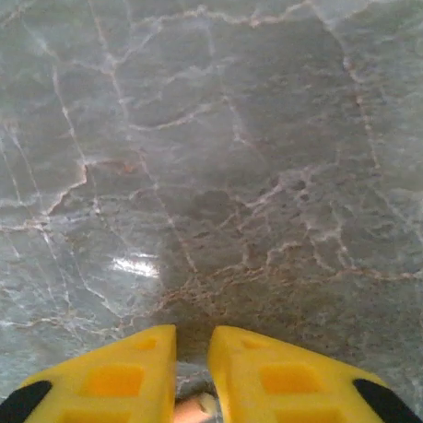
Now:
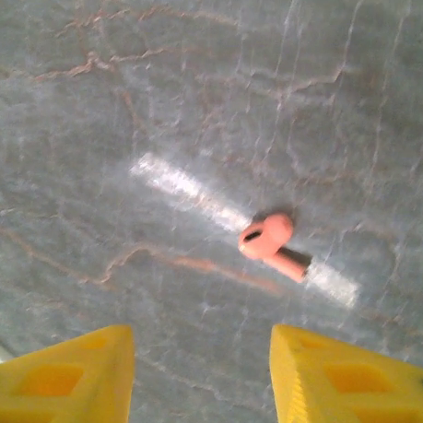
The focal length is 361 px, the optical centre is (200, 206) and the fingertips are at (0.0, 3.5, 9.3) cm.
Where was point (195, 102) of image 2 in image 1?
out of view
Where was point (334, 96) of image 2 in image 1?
[97, 199]
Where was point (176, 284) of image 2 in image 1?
out of view
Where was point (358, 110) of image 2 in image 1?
[132, 205]
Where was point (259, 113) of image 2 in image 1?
[31, 254]
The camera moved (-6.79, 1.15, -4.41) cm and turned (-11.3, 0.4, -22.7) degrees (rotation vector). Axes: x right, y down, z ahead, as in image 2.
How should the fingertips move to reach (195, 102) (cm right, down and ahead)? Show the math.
Same point in image 1: out of view, so can't triangulate
Depth ≈ 15.0 cm
Right of the camera = (x - centre x) · depth / focal length = (195 - 200) · 15.0 / 361 = -0.2 cm
Down from the camera = (y - centre y) · depth / focal length = (102 - 206) · 15.0 / 361 = -4.3 cm
From the fingertips = (right, down, depth) - fingertips = (-0.2, -4.3, 15.0) - (0.0, 3.5, 9.3) = (-0.2, -7.8, 5.7) cm
Would closing now pinch that exact spot? no
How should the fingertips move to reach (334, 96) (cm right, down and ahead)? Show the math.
Same point in image 1: (97, 199)
Lens distortion: small
Corrected for the turn = (97, 199) rotated by (11.3, -0.4, 22.7) degrees = (116, 87)
Disparity in x = 116 - 334 = -218 px
Pixels from centre = 116 - 200 = -84 px
Depth = (focal length · move right - pixels from centre · move ahead) / disparity = (361 · (-6.79) - (-84) · (-4.41)) / (-218) = (-2451.19 - 370.44) / (-218) = -2821.63 / (-218) = 12.9 cm
Right of the camera = (x - centre x) · depth / focal length = (334 - 200) · 12.9 / 361 = 4.8 cm
Down from the camera = (y - centre y) · depth / focal length = (96 - 206) · 12.9 / 361 = -3.9 cm
From the fingertips = (right, down, depth) - fingertips = (4.8, -3.9, 12.9) - (0.0, 3.5, 9.3) = (4.8, -7.4, 3.6) cm
Would closing now pinch that exact spot? no
